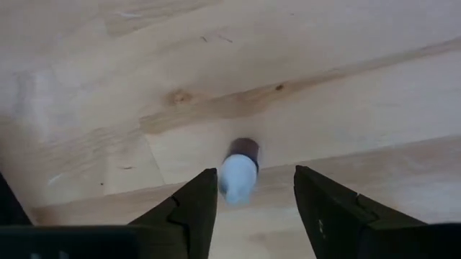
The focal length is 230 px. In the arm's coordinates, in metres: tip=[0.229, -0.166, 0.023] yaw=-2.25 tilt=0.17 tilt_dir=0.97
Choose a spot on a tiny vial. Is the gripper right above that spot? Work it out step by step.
Tiny vial: pixel (240, 171)
Where the gripper would land: (254, 172)
Offset right in the image: about -0.005 m
Offset up in the image: about 0.005 m
Image right, in the arm's axes = (cos(yaw), sin(yaw)) = (cos(-2.25), sin(-2.25)) = (-0.628, -0.778)
Image up, in the arm's axes = (-sin(yaw), cos(yaw)) = (0.778, -0.628)
Move = offset right * image right + offset up * image up = -0.005 * (-0.628, -0.778) + 0.005 * (0.778, -0.628) = (0.007, 0.001) m
New position = tip + move = (0.229, -0.166) + (0.007, 0.001) = (0.236, -0.165) m
Length of the move = sqrt(0.007^2 + 0.001^2) = 0.007 m
Lined up (within 0.02 m)? 0.007 < 0.02, so yes
